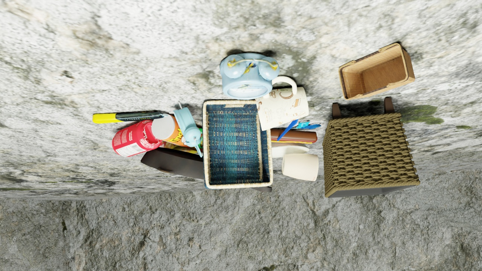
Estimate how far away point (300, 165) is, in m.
1.068
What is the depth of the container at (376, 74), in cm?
58.4
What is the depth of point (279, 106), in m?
0.640
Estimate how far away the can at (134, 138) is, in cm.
87.9
